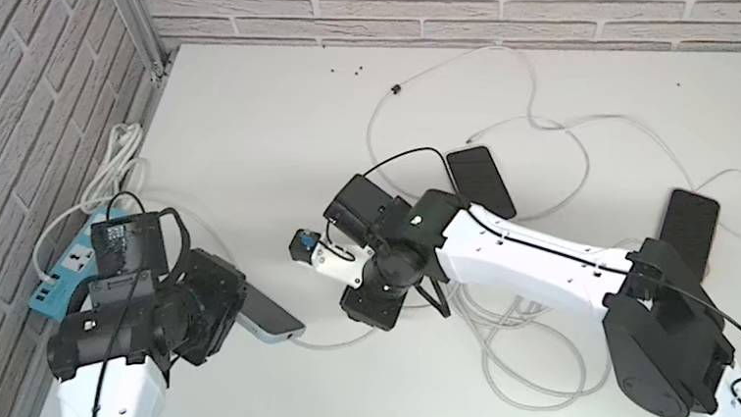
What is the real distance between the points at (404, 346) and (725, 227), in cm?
48.7
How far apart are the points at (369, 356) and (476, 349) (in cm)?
13.7
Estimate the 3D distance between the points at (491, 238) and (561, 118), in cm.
52.8
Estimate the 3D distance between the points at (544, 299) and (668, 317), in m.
0.107
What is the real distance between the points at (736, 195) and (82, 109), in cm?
96.9
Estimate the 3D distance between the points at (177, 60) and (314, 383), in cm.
63.7
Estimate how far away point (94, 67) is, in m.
1.070
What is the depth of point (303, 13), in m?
1.193
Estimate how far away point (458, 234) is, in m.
0.664
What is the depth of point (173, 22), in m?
1.208
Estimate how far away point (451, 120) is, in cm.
115.5
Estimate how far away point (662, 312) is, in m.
0.612
